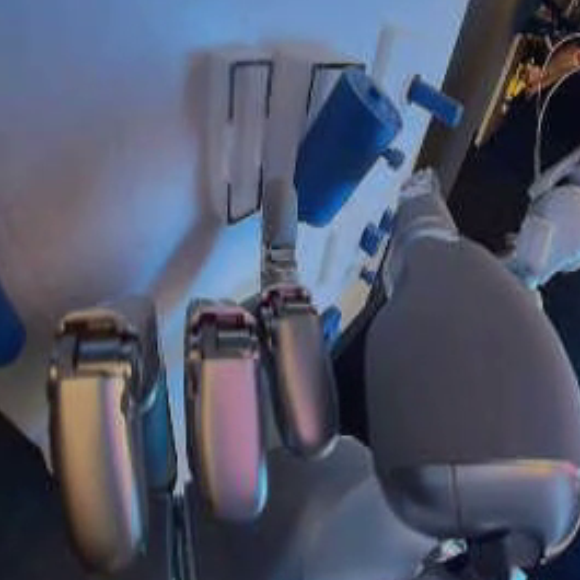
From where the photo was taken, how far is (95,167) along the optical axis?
0.081 metres

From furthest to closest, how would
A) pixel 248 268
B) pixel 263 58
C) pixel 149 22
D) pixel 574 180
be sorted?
1. pixel 574 180
2. pixel 248 268
3. pixel 263 58
4. pixel 149 22

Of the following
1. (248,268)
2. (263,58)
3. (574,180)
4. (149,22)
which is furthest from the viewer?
(574,180)

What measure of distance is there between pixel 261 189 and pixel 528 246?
0.330m

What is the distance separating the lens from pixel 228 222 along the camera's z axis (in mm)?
127

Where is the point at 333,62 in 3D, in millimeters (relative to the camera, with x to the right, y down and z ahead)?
(16, -77, 109)

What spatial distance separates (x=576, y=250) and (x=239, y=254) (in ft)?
1.263

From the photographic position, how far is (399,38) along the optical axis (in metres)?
0.160

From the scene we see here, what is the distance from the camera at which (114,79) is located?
2.85 inches

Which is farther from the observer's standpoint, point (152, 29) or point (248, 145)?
point (248, 145)

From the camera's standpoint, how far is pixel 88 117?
0.072 meters

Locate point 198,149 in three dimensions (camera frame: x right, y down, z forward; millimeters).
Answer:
(-37, -43, 108)

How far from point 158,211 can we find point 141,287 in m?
0.029

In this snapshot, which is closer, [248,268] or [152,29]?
[152,29]

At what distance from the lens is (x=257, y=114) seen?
0.344ft

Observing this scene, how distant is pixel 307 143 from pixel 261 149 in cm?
2.2

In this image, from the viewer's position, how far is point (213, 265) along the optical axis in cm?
14.7

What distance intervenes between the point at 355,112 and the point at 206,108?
2.27 inches

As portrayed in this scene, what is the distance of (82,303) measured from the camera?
0.099 meters

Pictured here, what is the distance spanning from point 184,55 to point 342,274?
0.241 metres

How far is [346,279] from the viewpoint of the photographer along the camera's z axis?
32.2 centimetres

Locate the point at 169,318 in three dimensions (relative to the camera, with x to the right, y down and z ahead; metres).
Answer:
(-0.060, 0.012, 0.141)

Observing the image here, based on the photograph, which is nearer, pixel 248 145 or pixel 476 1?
pixel 248 145
